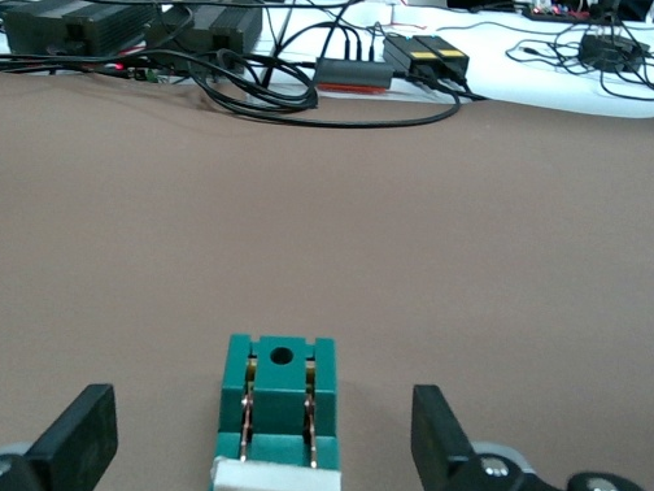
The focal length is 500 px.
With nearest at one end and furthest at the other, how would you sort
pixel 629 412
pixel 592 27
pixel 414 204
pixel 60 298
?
pixel 629 412 → pixel 60 298 → pixel 414 204 → pixel 592 27

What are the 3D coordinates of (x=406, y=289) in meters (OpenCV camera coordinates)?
(0.047, 0.026, 0.302)

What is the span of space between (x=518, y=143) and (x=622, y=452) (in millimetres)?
334

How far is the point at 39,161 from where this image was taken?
393 mm

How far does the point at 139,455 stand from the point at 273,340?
0.074 meters

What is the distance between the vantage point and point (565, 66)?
776mm

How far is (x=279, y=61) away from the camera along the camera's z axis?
0.593 m

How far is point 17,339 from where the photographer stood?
0.805ft

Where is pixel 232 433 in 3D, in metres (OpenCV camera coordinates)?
(-0.033, 0.066, 0.178)

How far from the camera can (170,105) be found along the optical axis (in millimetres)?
509

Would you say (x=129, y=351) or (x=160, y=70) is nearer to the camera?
(x=129, y=351)

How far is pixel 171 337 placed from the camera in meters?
0.256

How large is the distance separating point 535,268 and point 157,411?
0.794 ft

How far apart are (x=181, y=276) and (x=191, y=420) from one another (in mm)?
100

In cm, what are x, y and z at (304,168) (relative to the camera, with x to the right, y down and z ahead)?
(-1.9, -6.5, 41.9)

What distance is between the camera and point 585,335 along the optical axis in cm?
28.1

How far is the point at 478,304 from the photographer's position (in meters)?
0.296

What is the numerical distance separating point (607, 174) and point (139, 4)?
0.596 m

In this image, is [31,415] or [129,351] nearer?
[31,415]

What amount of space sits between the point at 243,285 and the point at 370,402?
10.2 centimetres

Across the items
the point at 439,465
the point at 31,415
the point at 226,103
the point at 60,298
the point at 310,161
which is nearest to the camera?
the point at 439,465

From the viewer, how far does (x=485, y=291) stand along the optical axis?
30.6cm

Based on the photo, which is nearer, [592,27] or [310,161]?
[310,161]
